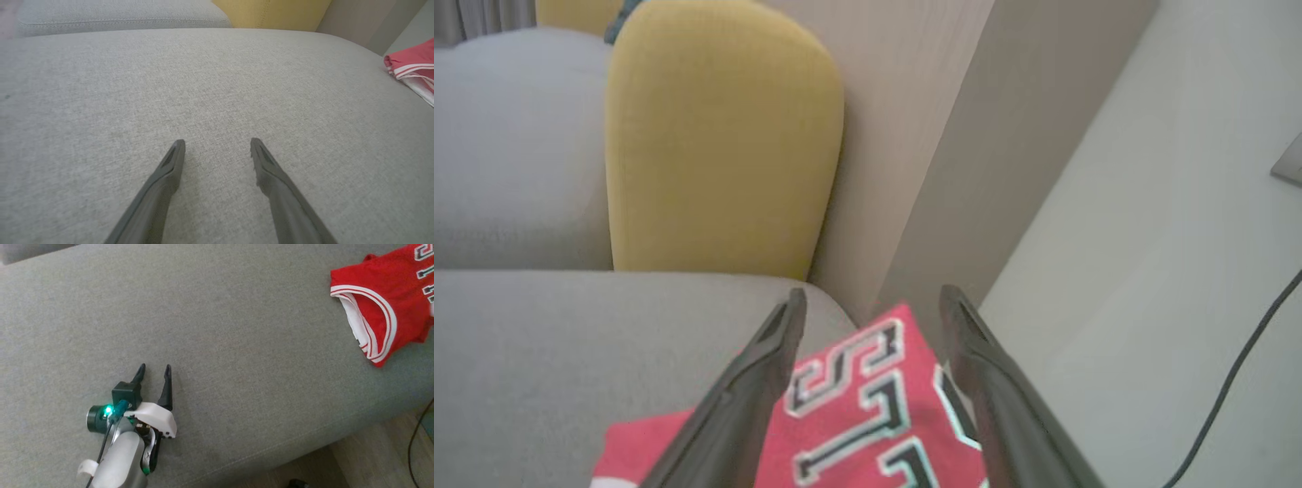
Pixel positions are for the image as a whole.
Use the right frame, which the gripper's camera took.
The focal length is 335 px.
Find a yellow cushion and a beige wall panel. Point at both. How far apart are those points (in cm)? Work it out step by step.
Yellow cushion: pixel (719, 134), depth ≈ 41.0 cm
Beige wall panel: pixel (950, 134), depth ≈ 35.9 cm
Offset in the image plane ≈ 27.2 cm
Depth offset = 41.0 - 35.9 = 5.1 cm
Total distance = √(offset in the image plane² + depth offset²) = √(27.2² + 5.1²) = 27.7 cm
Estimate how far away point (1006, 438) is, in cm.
6.4
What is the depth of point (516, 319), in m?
0.288
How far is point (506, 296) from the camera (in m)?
0.310
